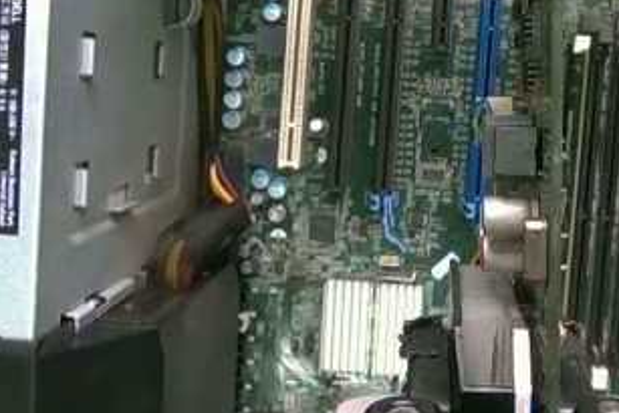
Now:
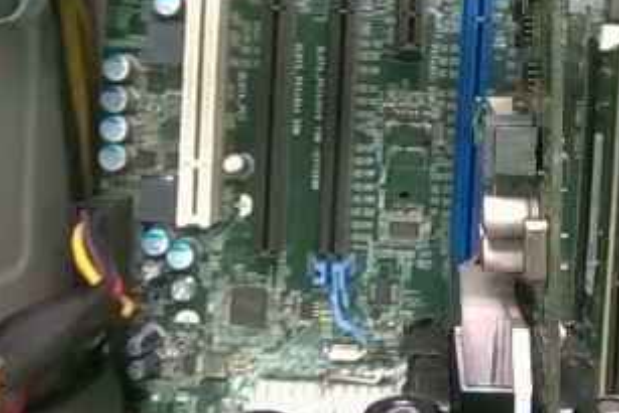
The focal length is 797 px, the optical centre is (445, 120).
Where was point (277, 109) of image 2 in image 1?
[347, 88]
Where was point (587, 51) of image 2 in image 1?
[566, 52]
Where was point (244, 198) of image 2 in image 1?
[321, 150]
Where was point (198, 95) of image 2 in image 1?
[294, 77]
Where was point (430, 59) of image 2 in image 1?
[454, 55]
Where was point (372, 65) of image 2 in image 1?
[413, 59]
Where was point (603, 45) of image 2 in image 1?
[576, 49]
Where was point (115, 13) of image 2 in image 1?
[233, 17]
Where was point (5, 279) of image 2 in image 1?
[169, 197]
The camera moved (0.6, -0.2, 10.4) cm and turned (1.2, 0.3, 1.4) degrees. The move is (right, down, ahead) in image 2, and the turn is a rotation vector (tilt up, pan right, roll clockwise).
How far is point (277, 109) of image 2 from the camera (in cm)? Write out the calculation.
Same point in image 1: (347, 88)
Lens distortion: small
With the camera's turn undone = (347, 88) rotated by (-1.2, -0.3, -1.4) degrees = (342, 107)
Disparity in x = 342 - 277 = 65 px
Pixels from centre = 342 - 445 = -103 px
Depth = (focal length * move right - pixels from centre * move ahead) / disparity = (797 * 0.6 - (-103) * 10.4) / 65 = (478.2 - (-1071.2)) / 65 = 1549.4 / 65 = 23.8 cm
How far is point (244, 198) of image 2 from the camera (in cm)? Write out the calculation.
Same point in image 1: (321, 150)
Lens distortion: small
With the camera's turn undone = (321, 150) rotated by (-1.2, -0.3, -1.4) degrees = (318, 170)
Disparity in x = 318 - 244 = 74 px
Pixels from centre = 318 - 445 = -127 px
Depth = (focal length * move right - pixels from centre * move ahead) / disparity = (797 * 0.6 - (-127) * 10.4) / 74 = (478.2 - (-1320.8)) / 74 = 1799 / 74 = 24.3 cm
